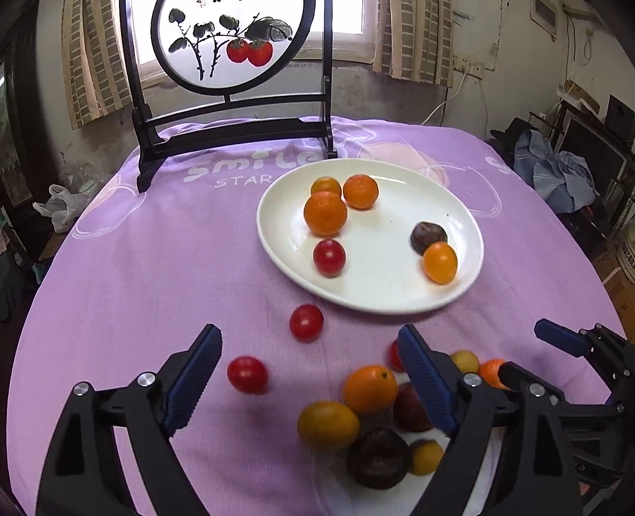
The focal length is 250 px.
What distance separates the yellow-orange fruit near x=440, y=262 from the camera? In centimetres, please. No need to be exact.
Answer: About 22 centimetres
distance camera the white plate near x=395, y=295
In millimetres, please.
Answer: About 225 millimetres
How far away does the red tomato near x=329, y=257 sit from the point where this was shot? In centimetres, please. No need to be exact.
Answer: About 22 centimetres
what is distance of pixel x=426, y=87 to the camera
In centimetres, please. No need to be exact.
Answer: About 86 centimetres
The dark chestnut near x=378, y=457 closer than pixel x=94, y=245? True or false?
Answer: True
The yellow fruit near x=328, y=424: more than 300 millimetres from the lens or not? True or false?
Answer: False
